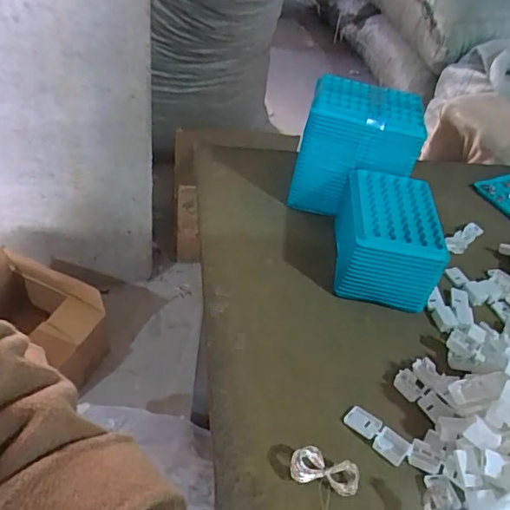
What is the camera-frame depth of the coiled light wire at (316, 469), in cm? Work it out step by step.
Edge pixels: (290, 460), (359, 481)
True span parallel to the image plane ≈ 5.5 cm
Span in pixels = √((359 - 290)² + (481 - 460)²) = 72 px
Focal length ≈ 490 px
Distance from the camera = focal length · true span / span in pixels = 490 · 5.5 / 72 = 37.4 cm
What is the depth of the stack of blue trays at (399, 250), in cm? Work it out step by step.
Edge pixels: (393, 174), (393, 308)
True span parallel to the image plane ≈ 14.9 cm
Span in pixels = 308 - 174 = 134 px
Distance from the camera = focal length · true span / span in pixels = 490 · 14.9 / 134 = 54.5 cm
